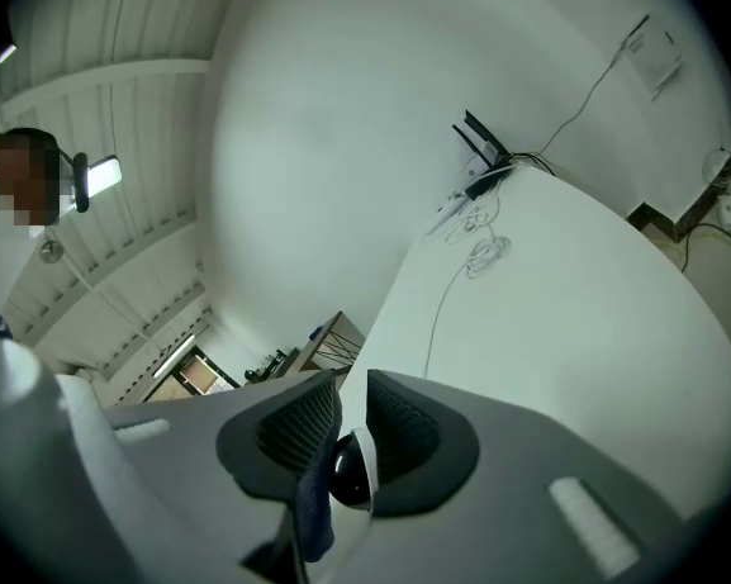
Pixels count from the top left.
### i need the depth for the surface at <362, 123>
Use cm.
65.0 centimeters

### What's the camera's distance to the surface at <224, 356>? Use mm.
3503 millimeters

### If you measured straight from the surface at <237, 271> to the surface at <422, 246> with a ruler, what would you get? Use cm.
195.6 centimeters

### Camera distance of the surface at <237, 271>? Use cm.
182.3 centimeters

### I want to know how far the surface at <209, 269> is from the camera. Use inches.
83.9 inches

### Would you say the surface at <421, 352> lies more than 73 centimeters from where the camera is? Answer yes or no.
no

